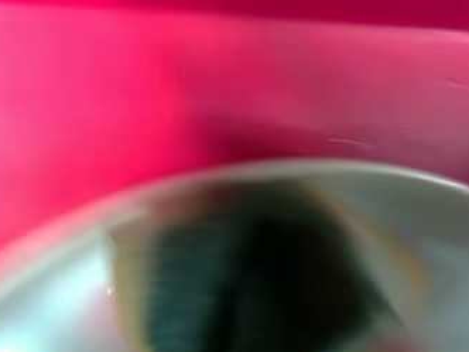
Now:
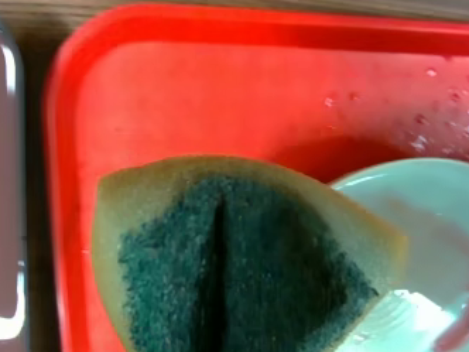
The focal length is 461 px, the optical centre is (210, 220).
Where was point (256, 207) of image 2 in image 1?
moved
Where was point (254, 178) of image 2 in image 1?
moved
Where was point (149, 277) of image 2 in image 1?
moved
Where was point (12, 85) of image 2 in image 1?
out of view
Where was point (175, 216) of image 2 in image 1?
moved
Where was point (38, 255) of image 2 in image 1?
out of view
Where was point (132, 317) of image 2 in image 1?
moved
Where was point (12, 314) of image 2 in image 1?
out of view
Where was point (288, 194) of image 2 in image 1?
moved
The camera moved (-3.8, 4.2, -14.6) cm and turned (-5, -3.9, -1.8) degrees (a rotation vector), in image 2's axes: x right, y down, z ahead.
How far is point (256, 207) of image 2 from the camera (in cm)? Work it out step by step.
Match in image 1: it moved, so can't triangulate
Depth ≈ 7.4 cm
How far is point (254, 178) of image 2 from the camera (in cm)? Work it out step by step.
Match in image 1: it moved, so can't triangulate
Depth ≈ 7.7 cm
